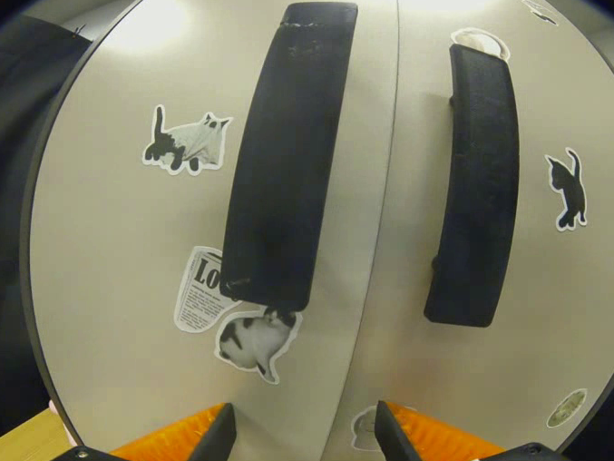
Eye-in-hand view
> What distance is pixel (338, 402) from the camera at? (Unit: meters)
0.123 meters.
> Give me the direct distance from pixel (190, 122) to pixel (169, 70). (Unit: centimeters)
5.3 centimeters.
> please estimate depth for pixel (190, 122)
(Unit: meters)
0.132 meters.
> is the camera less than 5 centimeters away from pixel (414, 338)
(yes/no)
No.
